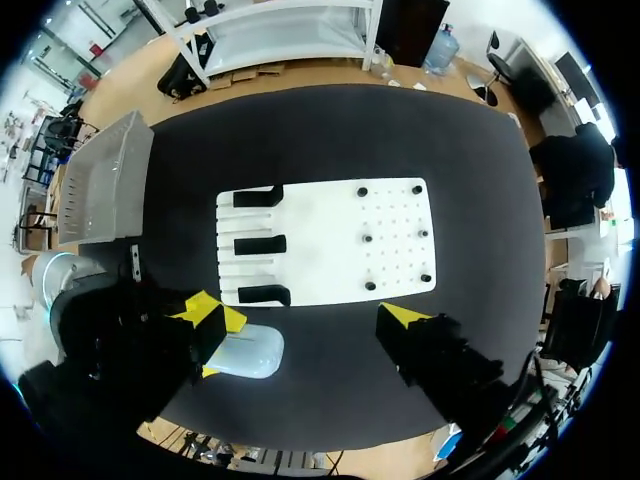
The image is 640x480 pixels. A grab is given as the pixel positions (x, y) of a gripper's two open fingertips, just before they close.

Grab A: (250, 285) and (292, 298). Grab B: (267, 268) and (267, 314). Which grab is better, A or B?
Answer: B

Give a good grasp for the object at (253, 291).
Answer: [[267, 276], [269, 307]]

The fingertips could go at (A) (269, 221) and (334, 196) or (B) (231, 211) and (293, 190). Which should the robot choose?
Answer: B

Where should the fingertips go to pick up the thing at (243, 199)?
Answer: [[261, 185], [262, 216]]

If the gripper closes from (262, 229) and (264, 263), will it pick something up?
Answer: Yes

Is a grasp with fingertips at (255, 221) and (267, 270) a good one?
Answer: Yes

